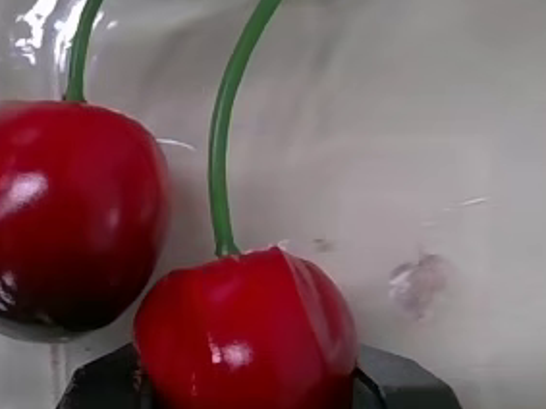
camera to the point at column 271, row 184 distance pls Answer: 10.1 centimeters
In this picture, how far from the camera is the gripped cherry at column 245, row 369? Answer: 7.9 centimeters
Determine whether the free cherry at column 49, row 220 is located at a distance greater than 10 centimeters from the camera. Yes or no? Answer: no
